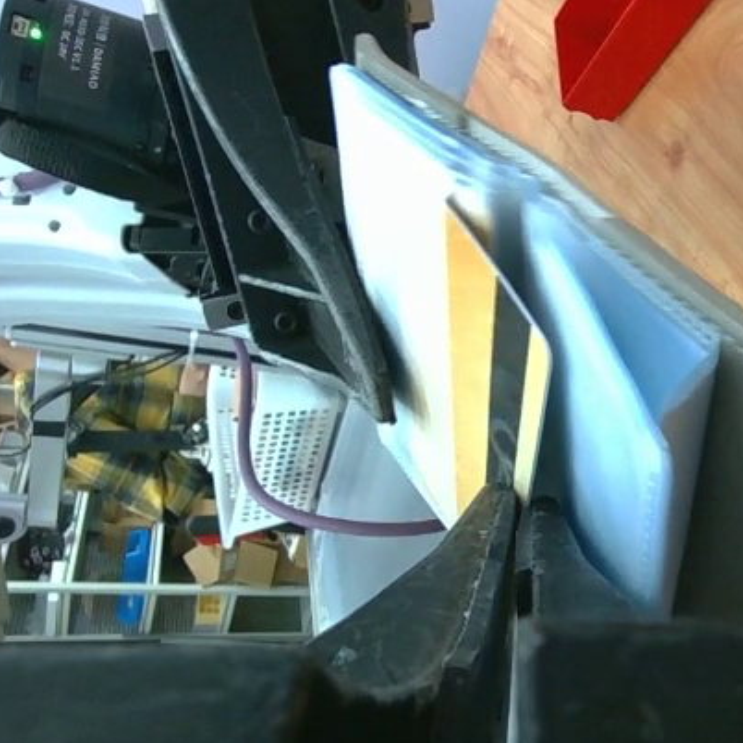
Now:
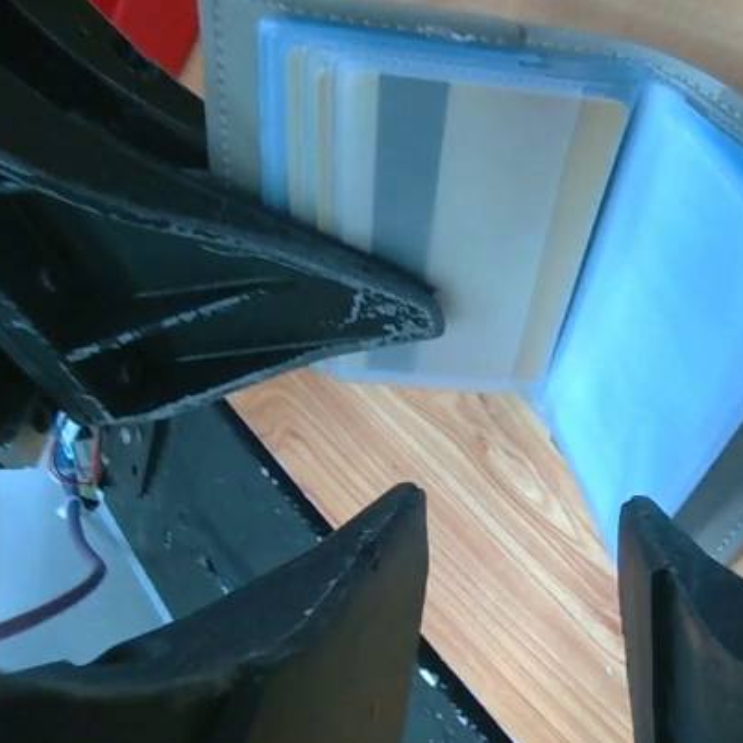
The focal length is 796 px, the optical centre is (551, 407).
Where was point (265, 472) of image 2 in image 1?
hidden
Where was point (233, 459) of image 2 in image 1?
hidden
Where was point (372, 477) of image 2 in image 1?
hidden
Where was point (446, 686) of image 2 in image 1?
out of view
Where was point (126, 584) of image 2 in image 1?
hidden
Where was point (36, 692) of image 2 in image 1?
on the gripper
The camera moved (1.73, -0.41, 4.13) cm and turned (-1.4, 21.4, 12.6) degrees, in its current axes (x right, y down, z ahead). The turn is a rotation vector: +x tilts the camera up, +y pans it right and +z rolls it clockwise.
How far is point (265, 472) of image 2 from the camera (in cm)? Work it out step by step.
In image 1: hidden, so can't triangulate
Estimated depth ≈ 33.2 cm
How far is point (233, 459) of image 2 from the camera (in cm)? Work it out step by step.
In image 1: hidden, so can't triangulate
Estimated depth ≈ 34.8 cm
